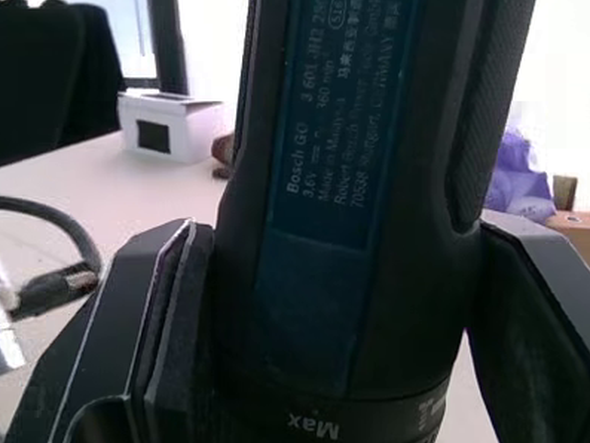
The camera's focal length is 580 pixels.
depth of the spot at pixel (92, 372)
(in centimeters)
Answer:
6.0 cm
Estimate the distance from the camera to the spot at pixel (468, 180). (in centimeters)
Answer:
7.2 cm
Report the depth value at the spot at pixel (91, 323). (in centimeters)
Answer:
6.5 cm
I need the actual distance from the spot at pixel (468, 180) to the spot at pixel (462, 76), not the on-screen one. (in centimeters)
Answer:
1.3 cm
